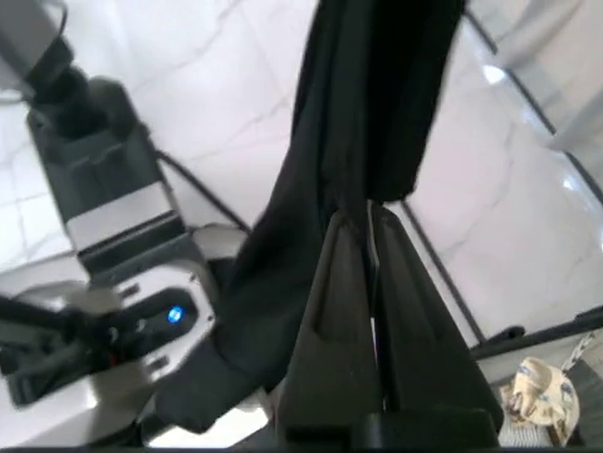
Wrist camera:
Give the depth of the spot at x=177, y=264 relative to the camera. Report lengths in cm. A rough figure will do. 58 centimeters.
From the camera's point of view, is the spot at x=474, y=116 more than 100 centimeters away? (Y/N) Y.
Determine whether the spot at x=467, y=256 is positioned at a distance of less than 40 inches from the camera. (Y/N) N.
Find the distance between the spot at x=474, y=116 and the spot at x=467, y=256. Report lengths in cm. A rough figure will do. 57 centimeters.
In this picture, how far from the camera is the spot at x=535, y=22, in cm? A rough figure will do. 136 centimeters.
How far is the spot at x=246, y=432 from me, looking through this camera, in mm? 493 millimeters.
